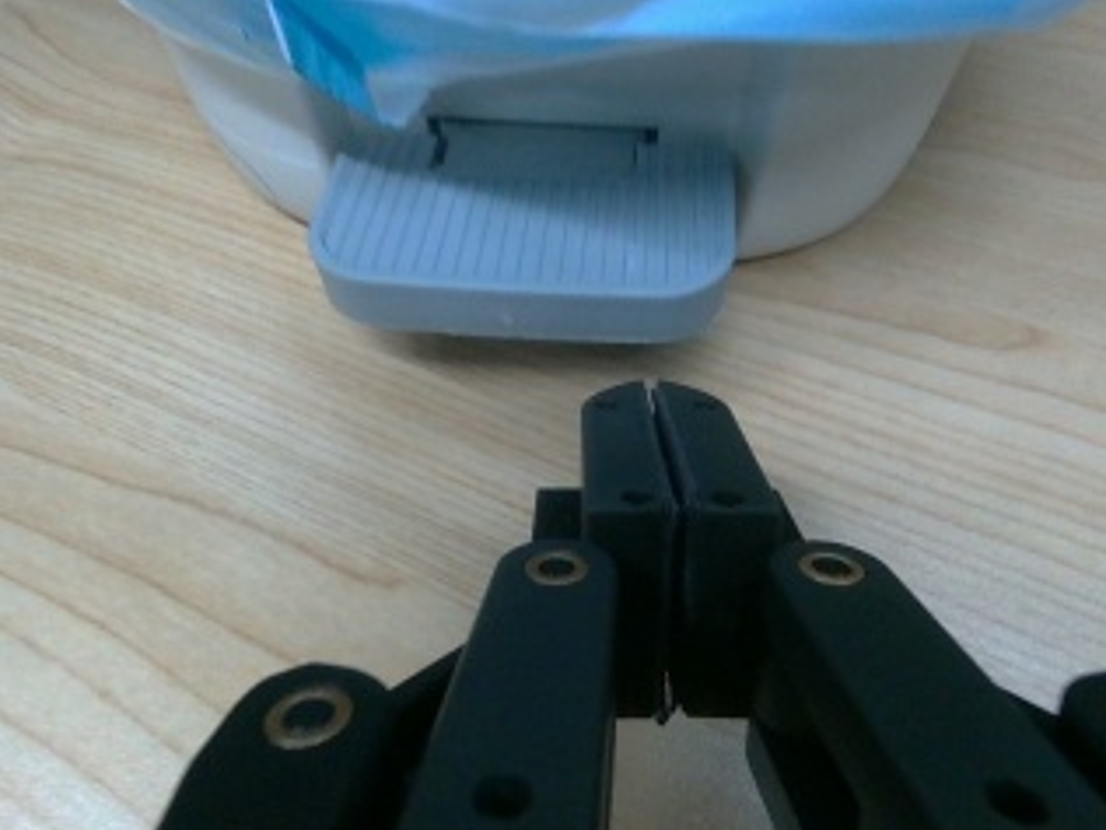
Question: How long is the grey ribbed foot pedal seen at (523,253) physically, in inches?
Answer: About 2.6 inches.

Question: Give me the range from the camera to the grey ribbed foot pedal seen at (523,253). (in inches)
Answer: About 4.6 inches.

